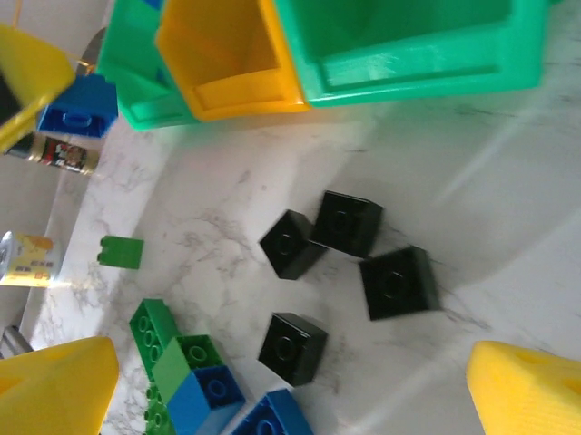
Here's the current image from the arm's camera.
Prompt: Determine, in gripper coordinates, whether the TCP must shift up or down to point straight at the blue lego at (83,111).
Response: up

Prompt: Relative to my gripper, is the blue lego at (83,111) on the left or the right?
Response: left

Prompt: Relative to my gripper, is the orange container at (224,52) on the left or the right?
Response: left

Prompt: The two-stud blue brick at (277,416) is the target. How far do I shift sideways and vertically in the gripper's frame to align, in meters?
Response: 0.009m left, 0.114m down

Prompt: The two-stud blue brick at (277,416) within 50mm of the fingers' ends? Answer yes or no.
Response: no

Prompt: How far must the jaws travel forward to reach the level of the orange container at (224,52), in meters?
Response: ~0.267m

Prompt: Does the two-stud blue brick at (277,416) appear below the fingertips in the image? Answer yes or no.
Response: yes

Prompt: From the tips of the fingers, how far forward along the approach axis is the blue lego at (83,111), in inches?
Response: ~4.4in

